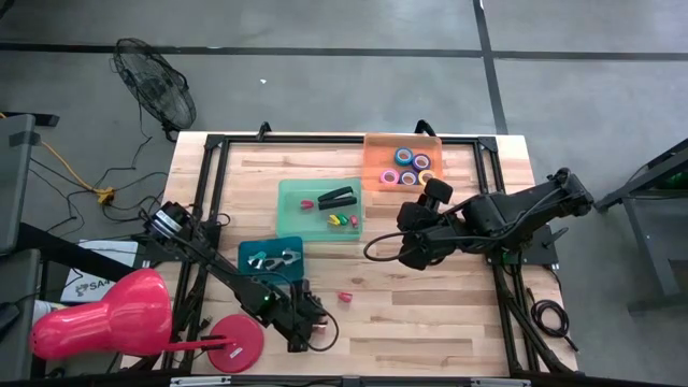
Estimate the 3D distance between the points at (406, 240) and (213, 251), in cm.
39.1
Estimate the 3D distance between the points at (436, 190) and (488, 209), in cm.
15.6
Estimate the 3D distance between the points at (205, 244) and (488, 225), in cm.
51.0
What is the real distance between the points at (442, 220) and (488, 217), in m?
0.112
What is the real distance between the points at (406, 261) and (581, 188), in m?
0.338
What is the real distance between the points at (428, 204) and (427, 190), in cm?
2.9
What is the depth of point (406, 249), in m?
0.694
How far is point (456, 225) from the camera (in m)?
0.580
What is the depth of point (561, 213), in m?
0.699
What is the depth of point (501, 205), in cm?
55.9
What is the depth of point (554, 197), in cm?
59.0
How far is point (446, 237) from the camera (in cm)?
57.1
